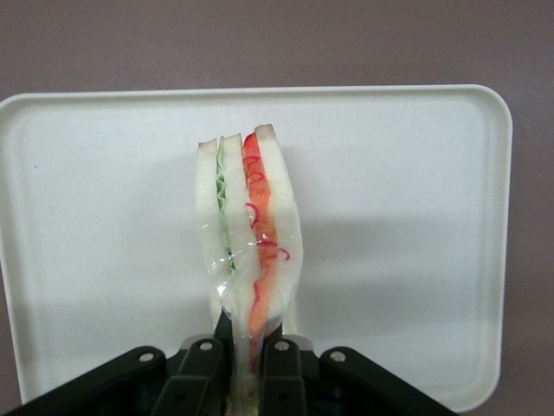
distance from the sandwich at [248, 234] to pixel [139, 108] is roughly 15 cm
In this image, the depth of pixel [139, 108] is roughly 24 cm.
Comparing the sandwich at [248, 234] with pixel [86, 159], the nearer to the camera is the sandwich at [248, 234].
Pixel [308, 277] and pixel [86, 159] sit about 19 cm from each other.
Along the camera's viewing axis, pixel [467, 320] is 28 cm out.
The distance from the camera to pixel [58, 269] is 25 cm.
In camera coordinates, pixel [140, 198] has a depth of 25 cm.
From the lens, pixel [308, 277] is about 27 cm away.
